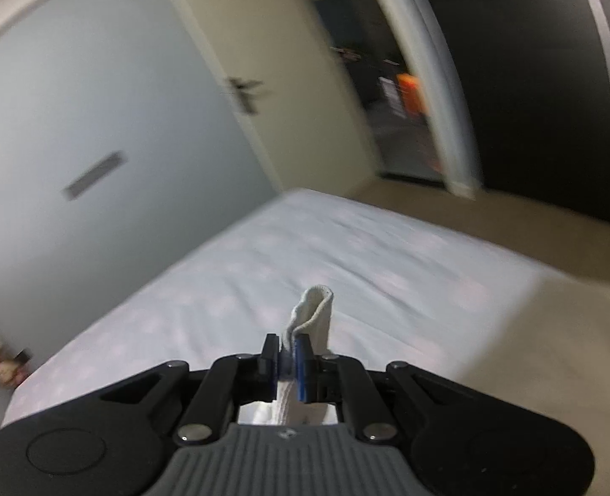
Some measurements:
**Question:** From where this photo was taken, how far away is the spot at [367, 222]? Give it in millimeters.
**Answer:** The camera is 864 mm from the spot at [367, 222].

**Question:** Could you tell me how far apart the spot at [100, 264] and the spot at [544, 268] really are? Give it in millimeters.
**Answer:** I'd say 2100 mm.

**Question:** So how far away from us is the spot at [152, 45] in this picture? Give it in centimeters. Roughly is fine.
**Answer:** 137 cm.

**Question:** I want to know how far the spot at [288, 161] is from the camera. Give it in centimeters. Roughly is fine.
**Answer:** Somewhere near 191 cm.

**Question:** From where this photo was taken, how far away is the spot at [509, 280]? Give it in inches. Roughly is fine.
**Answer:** About 19 in from the camera.

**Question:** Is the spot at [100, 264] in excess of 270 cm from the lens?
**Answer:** No

